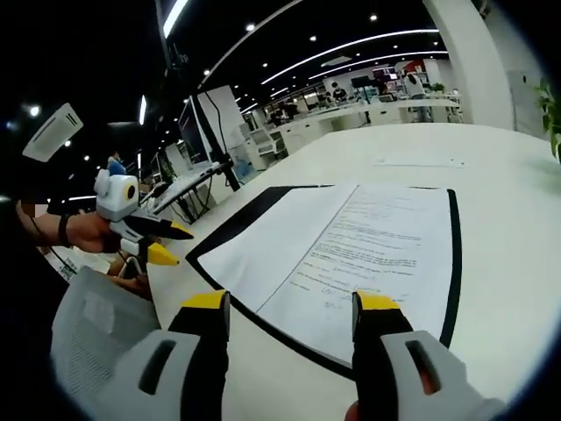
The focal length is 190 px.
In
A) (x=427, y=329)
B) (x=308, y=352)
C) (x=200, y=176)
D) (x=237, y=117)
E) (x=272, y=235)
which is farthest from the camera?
(x=237, y=117)

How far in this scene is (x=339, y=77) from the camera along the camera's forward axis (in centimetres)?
467.5

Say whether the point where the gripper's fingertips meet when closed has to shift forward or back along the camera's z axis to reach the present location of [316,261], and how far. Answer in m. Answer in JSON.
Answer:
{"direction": "forward", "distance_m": 0.103}

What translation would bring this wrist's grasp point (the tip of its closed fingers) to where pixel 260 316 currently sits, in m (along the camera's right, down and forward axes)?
(-0.034, 0.053, 0.060)

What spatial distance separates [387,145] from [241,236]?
54.9cm

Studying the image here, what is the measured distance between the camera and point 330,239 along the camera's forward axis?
10.10 inches

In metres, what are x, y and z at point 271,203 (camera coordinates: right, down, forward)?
(-0.040, -0.029, 0.460)

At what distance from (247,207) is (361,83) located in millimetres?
5802

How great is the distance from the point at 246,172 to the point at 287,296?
4.045m

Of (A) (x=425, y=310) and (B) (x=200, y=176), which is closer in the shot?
(A) (x=425, y=310)

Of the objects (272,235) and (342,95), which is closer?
(272,235)

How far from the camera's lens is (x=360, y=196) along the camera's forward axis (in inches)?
12.64

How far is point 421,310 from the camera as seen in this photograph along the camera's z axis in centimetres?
11.8

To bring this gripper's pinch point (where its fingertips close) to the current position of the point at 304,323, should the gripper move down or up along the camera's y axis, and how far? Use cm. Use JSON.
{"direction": "down", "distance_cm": 4.5}

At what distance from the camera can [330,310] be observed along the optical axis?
0.534 ft

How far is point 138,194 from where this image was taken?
0.245 meters

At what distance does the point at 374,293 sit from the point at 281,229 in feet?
0.677

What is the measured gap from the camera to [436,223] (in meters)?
0.191

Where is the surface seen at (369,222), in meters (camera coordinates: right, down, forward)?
(0.119, 0.011, 0.252)

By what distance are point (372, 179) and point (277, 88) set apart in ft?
19.341

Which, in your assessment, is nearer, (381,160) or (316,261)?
(316,261)

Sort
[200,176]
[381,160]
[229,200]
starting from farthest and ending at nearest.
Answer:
[229,200] → [200,176] → [381,160]

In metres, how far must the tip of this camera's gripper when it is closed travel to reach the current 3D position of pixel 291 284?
0.089

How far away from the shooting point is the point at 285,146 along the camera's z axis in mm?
2939

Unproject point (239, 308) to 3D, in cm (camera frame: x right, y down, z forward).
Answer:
(-6.3, 12.3, 21.6)

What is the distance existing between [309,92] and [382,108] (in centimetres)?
404.1

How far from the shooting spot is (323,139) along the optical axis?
97.1cm
